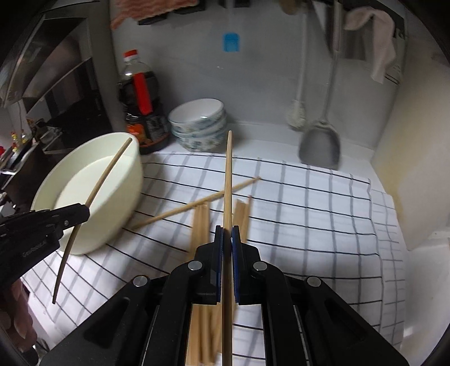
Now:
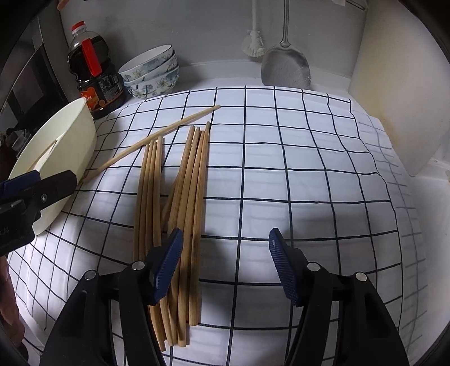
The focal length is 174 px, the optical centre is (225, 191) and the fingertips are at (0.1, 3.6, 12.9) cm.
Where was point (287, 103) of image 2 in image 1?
[317, 183]
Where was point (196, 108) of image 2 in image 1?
[240, 177]
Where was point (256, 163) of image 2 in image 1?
[284, 242]
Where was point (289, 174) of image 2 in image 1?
[308, 254]
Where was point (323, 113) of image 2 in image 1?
[345, 195]
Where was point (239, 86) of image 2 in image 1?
[278, 161]
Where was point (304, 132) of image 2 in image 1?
[326, 215]
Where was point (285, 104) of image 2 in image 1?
[314, 185]
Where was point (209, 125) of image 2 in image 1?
[250, 199]
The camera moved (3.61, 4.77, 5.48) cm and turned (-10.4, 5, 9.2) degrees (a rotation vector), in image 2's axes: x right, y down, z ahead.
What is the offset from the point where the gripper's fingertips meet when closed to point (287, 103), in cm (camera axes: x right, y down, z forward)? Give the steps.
In image 1: (317, 183)
Lens distortion: too large to triangulate
Depth by eye ≈ 23.4 cm
Right of the camera ≈ 9.7 cm
Down from the camera ≈ -13.9 cm
From the fingertips = (right, down, depth) − fingertips = (9.7, -13.9, 23.4) − (0.1, 3.6, 12.9) = (9.6, -17.5, 10.5) cm
Would the fingertips close on that exact spot? no
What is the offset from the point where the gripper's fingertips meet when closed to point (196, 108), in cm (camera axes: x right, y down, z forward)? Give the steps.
In image 1: (240, 177)
Lens distortion: too large to triangulate
Depth by eye ≈ 24.4 cm
Right of the camera ≈ -4.5 cm
Down from the camera ≈ -12.9 cm
From the fingertips = (right, down, depth) − fingertips = (-4.5, -12.9, 24.4) − (0.1, 3.6, 12.9) = (-4.6, -16.5, 11.5) cm
Would the fingertips close on that exact spot? no
